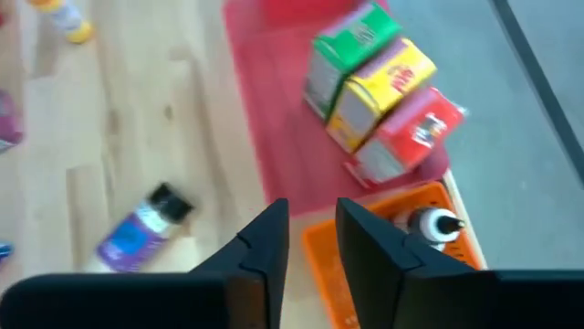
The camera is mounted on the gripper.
(1) Of the two, the spot at column 338, row 284 and the spot at column 539, row 76, which is closest to the camera?
A) the spot at column 539, row 76
B) the spot at column 338, row 284
Solution: B) the spot at column 338, row 284
(2) 20 millimeters: is the spot at column 447, row 307 farther than that from the camera?
A) Yes
B) No
Solution: A) Yes
(3) Check which of the spot at column 413, row 107 and the spot at column 490, row 103 is farther from the camera.
A) the spot at column 490, row 103
B) the spot at column 413, row 107
Solution: A) the spot at column 490, row 103
(4) Distance from the spot at column 539, row 76 to the spot at column 576, row 238?
A) 572 millimeters
B) 325 millimeters
C) 1008 millimeters
Solution: A) 572 millimeters
(5) what is distance of the spot at column 576, row 238 to the camera
A) 1913 millimeters
B) 935 millimeters
C) 3912 millimeters
Solution: B) 935 millimeters
(6) Tell me the distance from the camera to the spot at column 531, row 106.
A) 729 millimeters
B) 1038 millimeters
Solution: B) 1038 millimeters
